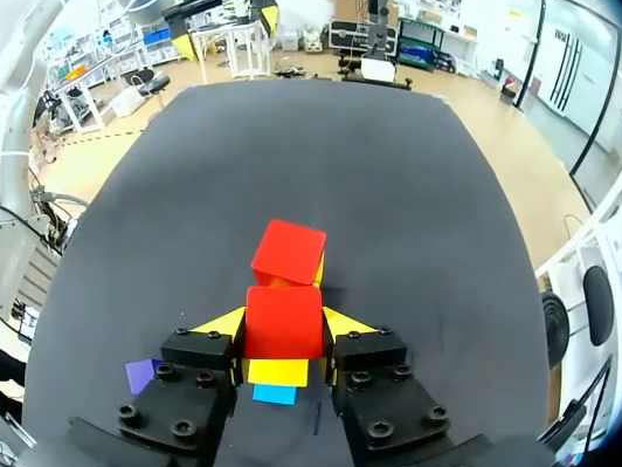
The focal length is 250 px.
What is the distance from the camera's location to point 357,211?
0.932ft

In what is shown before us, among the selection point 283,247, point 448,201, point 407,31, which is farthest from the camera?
point 407,31

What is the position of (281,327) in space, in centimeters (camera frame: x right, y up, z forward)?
(-1.2, -3.9, 9.7)

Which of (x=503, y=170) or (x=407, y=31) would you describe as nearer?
(x=503, y=170)

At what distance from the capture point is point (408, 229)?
271 mm

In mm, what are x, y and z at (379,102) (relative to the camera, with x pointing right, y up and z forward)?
(147, 269, 449)

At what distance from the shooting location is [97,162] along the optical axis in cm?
157.2

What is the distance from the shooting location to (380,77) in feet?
6.280

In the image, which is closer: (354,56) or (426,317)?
(426,317)

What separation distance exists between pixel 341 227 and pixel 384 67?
91.10 inches

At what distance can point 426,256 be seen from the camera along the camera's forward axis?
9.90 inches

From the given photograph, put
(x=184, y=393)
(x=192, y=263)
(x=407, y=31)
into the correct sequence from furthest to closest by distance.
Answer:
1. (x=407, y=31)
2. (x=192, y=263)
3. (x=184, y=393)

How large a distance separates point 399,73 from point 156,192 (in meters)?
3.371

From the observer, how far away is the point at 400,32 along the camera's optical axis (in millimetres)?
2532

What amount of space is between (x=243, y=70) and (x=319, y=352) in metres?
3.100

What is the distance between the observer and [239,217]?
0.275 m

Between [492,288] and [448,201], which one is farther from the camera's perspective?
[448,201]

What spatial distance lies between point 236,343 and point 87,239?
0.335 m

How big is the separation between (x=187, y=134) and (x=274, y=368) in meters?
0.413

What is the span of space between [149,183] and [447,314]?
419 millimetres

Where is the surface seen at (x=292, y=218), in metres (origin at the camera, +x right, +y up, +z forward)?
(-0.020, 0.017, 0.277)

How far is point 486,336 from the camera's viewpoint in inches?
7.72

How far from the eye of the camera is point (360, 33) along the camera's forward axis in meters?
2.502
